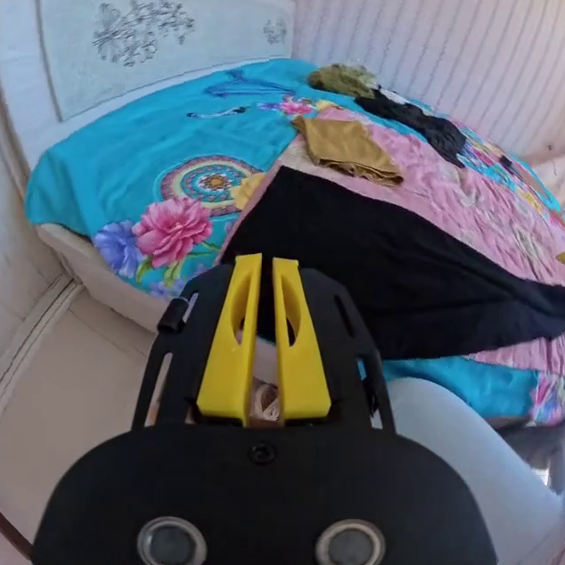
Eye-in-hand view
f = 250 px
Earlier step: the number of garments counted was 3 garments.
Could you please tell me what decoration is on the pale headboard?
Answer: The headboard has a grey floral design on it.
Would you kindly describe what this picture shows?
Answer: A black gripper with yellow fingers is held in front of a bed with a colourful floral cover, on which several pieces of clothing or fabric are lying.
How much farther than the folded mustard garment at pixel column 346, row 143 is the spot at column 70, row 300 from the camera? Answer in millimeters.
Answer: Roughly 214mm farther from the camera.
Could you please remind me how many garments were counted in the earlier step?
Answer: 3 garments
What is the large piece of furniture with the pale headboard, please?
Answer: A bed
